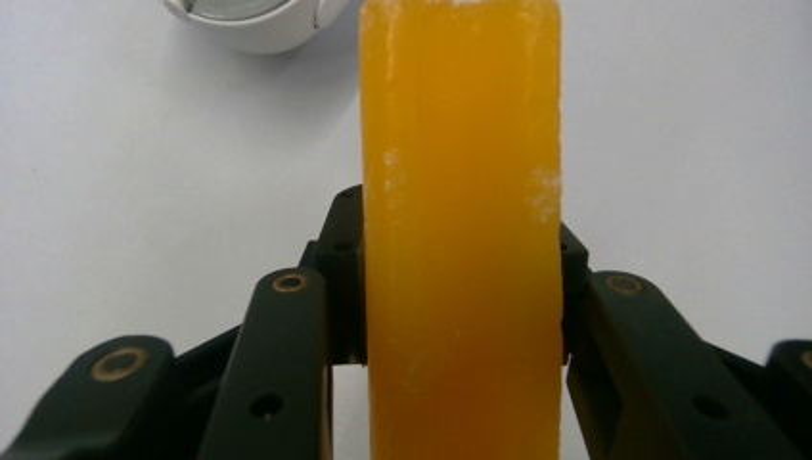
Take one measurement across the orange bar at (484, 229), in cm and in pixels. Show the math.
Actual size ≈ 3.4 cm
Endpoints: (366, 230), (557, 229)
Size in pixels = √((557 − 366)² + (230 − 229)²) = 191 px
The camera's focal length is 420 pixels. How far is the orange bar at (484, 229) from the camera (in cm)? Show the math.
Distance from the camera = focal length × actual size ÷ size in pixels = 420 × 3.4 ÷ 191 = 7.5 cm
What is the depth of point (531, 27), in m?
0.070
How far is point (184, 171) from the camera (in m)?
0.191
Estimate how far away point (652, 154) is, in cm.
19.7
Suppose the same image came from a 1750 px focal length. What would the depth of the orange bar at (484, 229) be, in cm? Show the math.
Distance from the camera = focal length × actual size ÷ size in pixels = 1750 × 3.4 ÷ 191 = 31.2 cm
